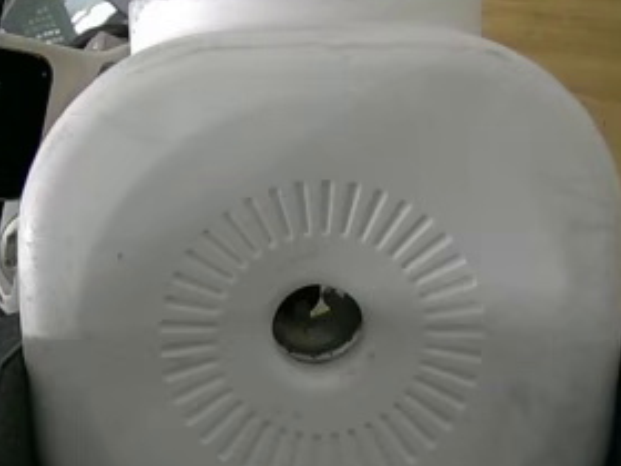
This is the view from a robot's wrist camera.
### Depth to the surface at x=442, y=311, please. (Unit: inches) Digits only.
3.1

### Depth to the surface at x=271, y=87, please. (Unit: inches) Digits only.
2.9

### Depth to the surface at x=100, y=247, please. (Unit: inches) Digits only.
3.0

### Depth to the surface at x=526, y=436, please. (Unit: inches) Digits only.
3.2

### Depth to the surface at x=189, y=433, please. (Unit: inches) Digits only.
3.1

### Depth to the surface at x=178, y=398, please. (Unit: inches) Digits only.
3.1

